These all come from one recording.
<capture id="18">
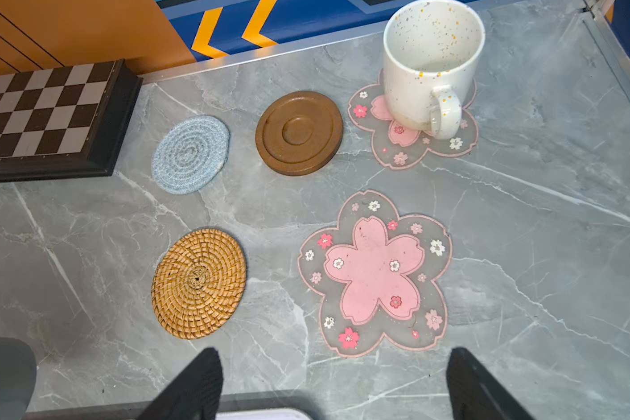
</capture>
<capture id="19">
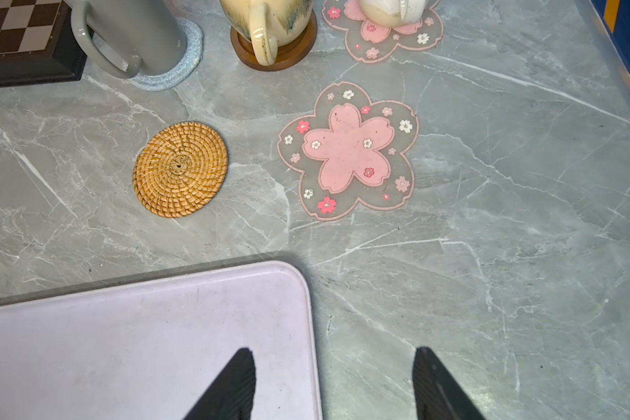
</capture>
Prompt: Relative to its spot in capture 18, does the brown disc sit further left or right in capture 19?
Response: left

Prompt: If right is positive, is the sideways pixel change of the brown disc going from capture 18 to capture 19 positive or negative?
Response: negative

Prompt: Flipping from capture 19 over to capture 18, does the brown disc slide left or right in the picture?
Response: right

